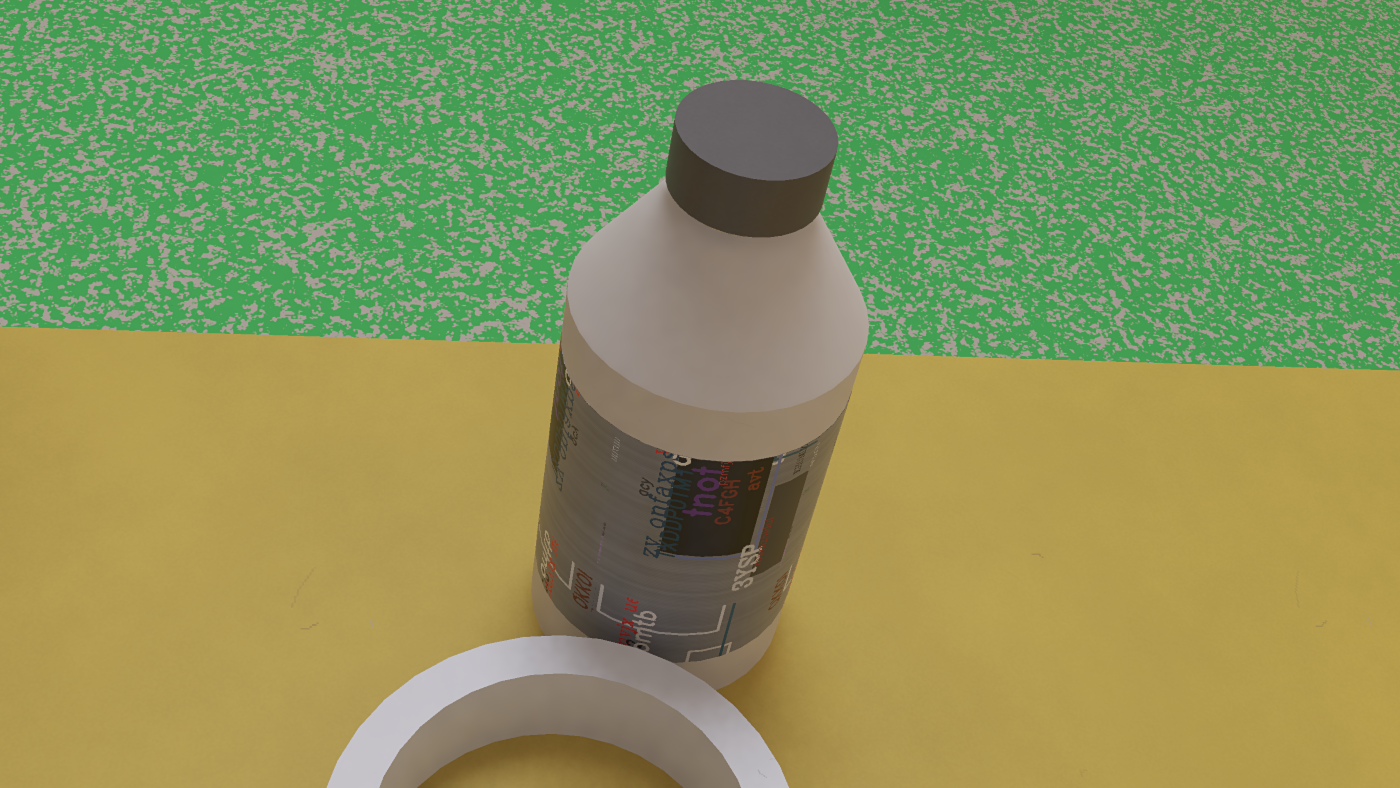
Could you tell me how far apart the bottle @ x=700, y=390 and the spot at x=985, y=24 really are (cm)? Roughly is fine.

203

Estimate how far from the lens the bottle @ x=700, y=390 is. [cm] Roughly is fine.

29

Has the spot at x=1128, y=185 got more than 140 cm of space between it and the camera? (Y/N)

Y

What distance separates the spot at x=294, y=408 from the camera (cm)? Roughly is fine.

40

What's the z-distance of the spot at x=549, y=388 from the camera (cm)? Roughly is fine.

42

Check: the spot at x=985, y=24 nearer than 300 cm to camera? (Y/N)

Y

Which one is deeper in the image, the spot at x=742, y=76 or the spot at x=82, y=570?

spot at x=742, y=76

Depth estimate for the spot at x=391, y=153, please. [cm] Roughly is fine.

180

